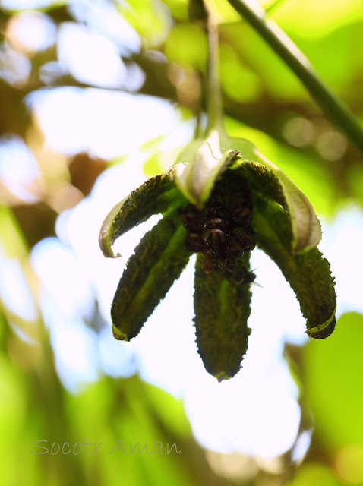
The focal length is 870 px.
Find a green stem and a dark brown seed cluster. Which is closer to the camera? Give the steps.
Green stem: pixel (213, 79), depth ≈ 24.2 cm
Dark brown seed cluster: pixel (222, 229), depth ≈ 21.2 cm
Comparison: 21.2 < 24.2
Answer: dark brown seed cluster
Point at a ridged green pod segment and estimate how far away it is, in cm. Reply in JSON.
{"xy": [298, 268], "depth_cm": 20.7}
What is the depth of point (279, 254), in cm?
21.3
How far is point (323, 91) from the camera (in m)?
0.22
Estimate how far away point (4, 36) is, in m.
0.32
